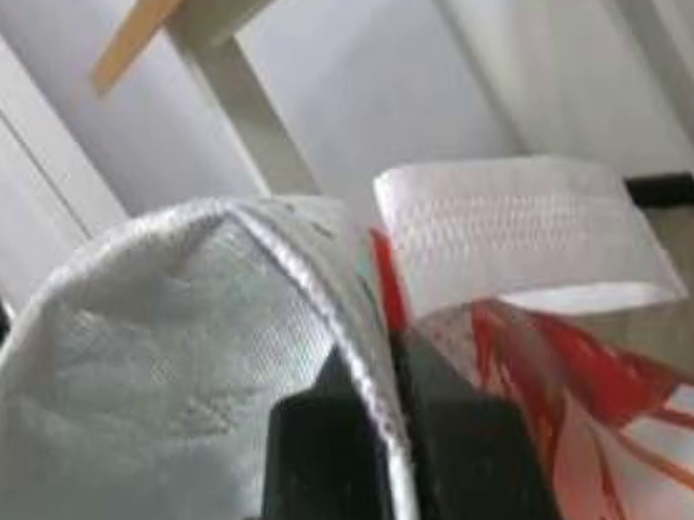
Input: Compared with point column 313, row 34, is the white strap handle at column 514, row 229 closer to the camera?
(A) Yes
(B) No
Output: A
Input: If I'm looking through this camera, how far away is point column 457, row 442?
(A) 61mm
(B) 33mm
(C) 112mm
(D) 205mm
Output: C
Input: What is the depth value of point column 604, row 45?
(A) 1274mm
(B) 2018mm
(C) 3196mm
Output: A
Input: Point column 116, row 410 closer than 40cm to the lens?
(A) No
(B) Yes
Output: B
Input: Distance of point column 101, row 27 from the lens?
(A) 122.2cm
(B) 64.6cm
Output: A
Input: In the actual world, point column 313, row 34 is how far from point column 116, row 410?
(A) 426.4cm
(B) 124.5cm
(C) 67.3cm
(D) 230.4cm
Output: B
